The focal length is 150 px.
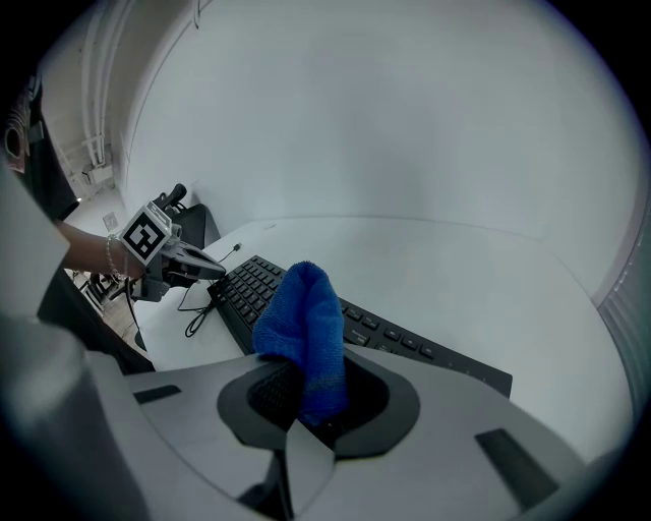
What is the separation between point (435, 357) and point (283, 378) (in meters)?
0.137

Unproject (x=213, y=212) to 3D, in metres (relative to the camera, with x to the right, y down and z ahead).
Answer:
(-0.672, -0.316, 0.789)

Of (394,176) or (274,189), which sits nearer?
(394,176)

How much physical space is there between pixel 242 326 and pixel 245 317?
0.013 metres

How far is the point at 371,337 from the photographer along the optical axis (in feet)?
0.479

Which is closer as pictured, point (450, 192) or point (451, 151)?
point (451, 151)

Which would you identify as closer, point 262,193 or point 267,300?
point 267,300

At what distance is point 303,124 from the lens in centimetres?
38.7

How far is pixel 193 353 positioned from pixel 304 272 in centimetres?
23.8

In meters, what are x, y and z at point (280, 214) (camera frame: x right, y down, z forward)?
(-0.186, -0.212, 0.621)

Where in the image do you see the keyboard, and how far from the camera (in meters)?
(407, 345), 0.129 meters

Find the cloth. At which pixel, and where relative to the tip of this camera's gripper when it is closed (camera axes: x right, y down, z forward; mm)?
[306, 331], offset (-4, -10, -14)

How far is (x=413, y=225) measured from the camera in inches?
15.45

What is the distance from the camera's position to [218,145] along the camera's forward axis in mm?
521

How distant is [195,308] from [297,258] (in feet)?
0.797

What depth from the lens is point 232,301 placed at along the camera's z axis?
22.7cm

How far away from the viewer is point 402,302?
203 millimetres

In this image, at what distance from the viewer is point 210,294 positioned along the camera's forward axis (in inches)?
10.10

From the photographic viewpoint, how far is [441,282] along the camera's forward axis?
0.216 meters
